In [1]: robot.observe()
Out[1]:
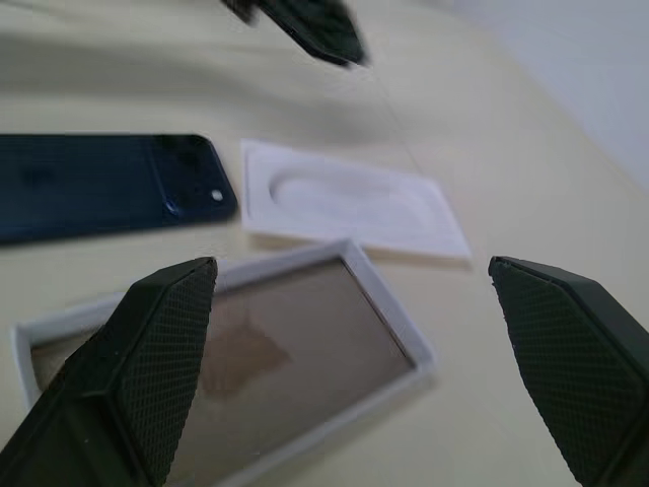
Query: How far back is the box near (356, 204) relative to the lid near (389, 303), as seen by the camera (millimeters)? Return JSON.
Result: {"answer_mm": 51}
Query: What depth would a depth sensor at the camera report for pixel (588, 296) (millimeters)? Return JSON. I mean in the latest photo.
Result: {"answer_mm": 70}
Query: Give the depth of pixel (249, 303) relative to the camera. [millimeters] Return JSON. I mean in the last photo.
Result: {"answer_mm": 206}
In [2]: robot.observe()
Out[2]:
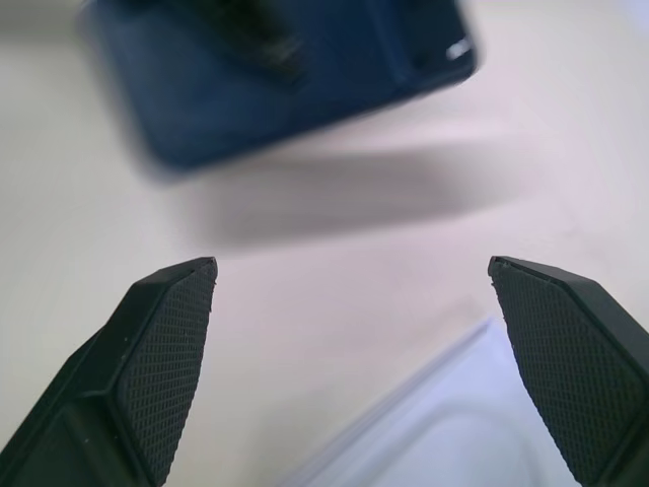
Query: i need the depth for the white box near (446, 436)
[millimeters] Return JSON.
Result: {"answer_mm": 148}
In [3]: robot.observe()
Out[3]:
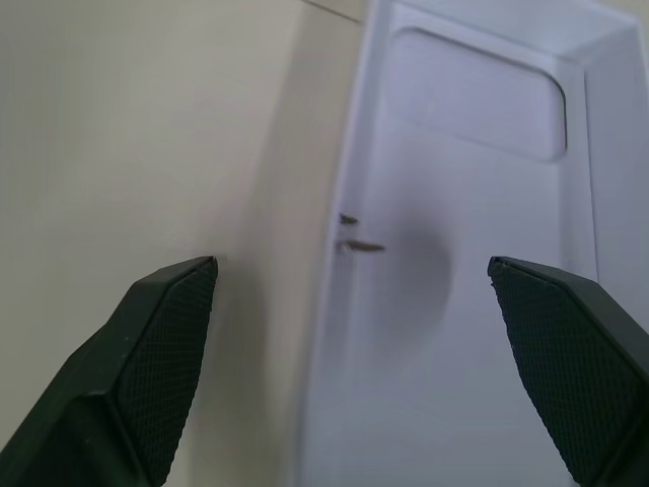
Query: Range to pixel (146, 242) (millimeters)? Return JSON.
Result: {"answer_mm": 101}
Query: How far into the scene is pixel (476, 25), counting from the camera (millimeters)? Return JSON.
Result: {"answer_mm": 144}
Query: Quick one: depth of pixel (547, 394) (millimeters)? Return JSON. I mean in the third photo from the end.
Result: {"answer_mm": 77}
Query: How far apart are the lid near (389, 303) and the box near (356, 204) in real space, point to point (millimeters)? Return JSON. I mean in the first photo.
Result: {"answer_mm": 82}
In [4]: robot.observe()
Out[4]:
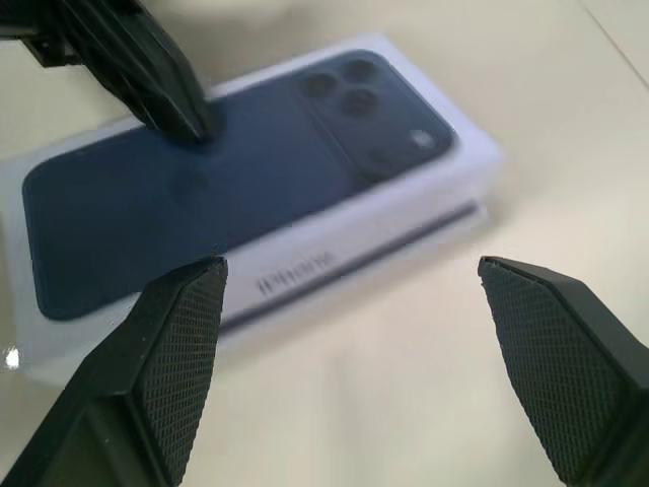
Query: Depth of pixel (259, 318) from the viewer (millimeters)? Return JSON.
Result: {"answer_mm": 155}
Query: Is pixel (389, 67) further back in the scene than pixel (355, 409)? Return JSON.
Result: {"answer": true}
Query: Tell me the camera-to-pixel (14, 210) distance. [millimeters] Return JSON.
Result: {"answer_mm": 138}
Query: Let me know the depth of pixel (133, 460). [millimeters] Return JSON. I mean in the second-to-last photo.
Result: {"answer_mm": 60}
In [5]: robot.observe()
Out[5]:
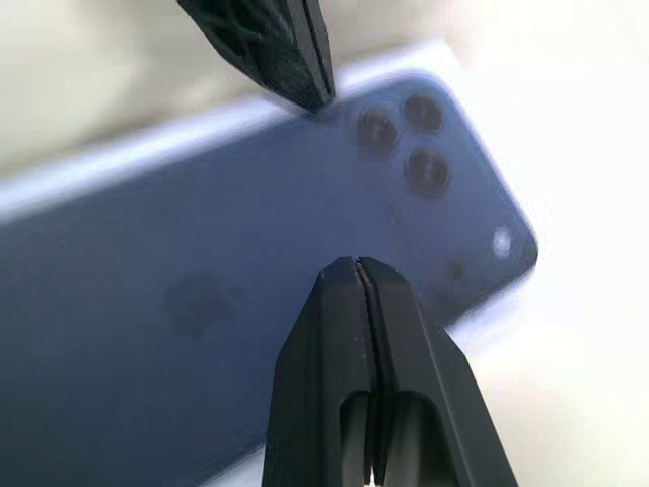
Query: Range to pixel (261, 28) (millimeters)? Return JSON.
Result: {"answer_mm": 95}
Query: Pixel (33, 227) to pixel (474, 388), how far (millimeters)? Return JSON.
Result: {"answer_mm": 96}
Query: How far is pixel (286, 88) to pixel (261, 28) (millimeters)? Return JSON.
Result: {"answer_mm": 16}
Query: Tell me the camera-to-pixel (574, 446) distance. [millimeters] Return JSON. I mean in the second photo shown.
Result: {"answer_mm": 68}
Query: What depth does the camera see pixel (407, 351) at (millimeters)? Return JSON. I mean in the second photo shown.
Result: {"answer_mm": 168}
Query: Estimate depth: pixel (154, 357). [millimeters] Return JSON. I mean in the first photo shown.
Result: {"answer_mm": 67}
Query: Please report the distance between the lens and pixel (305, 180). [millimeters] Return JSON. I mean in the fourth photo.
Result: {"answer_mm": 147}
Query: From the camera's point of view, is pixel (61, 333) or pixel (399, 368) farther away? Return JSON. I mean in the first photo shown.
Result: {"answer": "pixel (399, 368)"}
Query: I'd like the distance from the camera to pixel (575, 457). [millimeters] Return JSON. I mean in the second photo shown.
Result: {"answer_mm": 68}
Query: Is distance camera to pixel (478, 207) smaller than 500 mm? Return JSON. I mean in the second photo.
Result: {"answer": true}
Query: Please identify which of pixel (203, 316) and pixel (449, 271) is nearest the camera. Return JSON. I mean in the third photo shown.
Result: {"answer": "pixel (203, 316)"}
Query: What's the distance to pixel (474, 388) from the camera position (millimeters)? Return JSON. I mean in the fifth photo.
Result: {"answer_mm": 61}
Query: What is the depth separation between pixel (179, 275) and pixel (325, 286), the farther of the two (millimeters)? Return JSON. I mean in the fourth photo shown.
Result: {"answer_mm": 78}
